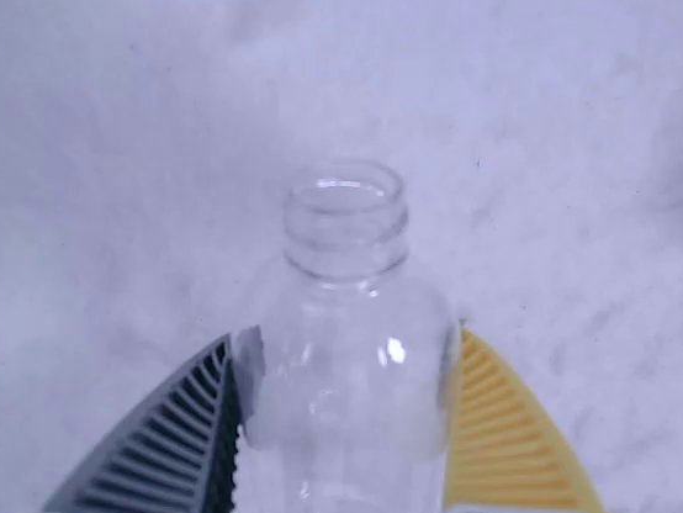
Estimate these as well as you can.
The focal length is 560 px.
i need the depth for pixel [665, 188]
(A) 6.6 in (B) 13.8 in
(A) 6.6 in
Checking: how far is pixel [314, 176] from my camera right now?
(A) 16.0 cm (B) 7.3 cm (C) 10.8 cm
(A) 16.0 cm
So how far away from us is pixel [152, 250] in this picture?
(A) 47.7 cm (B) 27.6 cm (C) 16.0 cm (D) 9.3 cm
(C) 16.0 cm
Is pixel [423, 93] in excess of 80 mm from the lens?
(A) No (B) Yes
(B) Yes
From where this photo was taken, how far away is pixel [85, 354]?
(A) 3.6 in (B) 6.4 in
(B) 6.4 in
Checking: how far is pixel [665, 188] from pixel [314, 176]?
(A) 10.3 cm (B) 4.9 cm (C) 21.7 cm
(A) 10.3 cm
